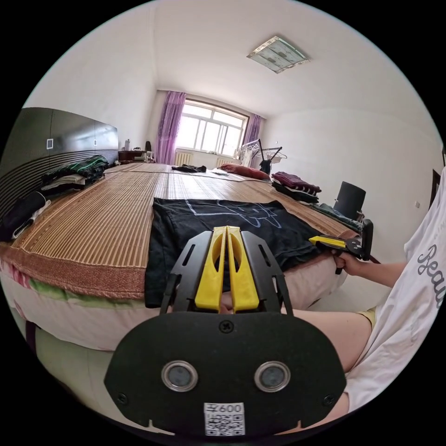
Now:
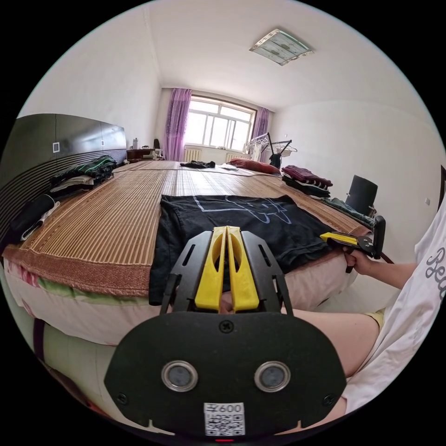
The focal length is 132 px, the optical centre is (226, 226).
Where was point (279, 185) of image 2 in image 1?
[269, 191]
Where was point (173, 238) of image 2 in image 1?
[167, 241]
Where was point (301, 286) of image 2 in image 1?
[293, 287]
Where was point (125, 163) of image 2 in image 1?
[116, 164]
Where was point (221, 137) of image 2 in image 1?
[213, 142]
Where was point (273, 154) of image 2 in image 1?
[263, 160]
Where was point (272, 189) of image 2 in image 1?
[263, 195]
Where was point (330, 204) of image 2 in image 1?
[318, 209]
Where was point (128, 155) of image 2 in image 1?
[119, 156]
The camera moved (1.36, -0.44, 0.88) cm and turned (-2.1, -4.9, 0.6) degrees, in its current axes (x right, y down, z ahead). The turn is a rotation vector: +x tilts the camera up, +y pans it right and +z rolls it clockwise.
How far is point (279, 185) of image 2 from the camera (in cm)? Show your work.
Same point in image 1: (269, 191)
Lens distortion: too large to triangulate
Depth by eye ≈ 128.7 cm
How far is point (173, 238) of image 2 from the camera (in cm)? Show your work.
Same point in image 1: (167, 241)
Lens distortion: small
Without the rotation = (167, 241) rotated by (2.1, 4.9, -0.6) degrees = (180, 236)
Parallax in x = 180 − 173 = 7 px, too small to triangulate
Depth by eye ≈ 36.0 cm
